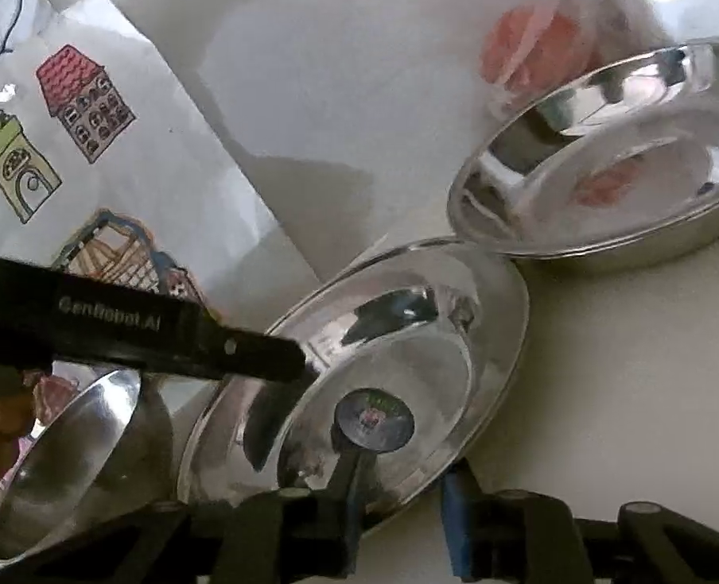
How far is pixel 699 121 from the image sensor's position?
8.49 inches

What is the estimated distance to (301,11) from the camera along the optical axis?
1.013 feet

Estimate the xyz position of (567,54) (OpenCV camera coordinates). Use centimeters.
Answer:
(10.9, -12.9, 28.4)

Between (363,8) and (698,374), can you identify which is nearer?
(698,374)

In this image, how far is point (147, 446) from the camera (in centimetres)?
22.8

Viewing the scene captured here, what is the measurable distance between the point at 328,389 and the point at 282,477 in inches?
1.46

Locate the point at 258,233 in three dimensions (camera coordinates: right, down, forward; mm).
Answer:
(-57, -34, 331)

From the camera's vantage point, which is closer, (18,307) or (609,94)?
(18,307)

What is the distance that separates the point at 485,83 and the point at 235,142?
146mm

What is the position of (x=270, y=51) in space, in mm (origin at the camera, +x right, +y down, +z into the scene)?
(-51, -136, 311)

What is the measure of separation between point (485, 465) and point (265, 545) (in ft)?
0.364

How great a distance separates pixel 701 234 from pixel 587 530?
13.2cm

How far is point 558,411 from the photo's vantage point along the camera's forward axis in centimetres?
17.1

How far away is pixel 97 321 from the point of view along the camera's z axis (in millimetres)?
163

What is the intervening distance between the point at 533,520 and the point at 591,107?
0.236m

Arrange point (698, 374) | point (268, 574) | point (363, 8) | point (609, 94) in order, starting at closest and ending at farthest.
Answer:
1. point (268, 574)
2. point (698, 374)
3. point (609, 94)
4. point (363, 8)

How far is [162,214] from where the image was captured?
1.038 ft

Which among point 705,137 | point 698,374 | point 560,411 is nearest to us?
point 698,374

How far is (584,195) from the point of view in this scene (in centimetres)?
23.4

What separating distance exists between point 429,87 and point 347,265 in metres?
0.121

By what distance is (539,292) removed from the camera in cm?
22.1

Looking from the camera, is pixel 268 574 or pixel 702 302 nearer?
pixel 268 574

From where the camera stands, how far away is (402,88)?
339 millimetres
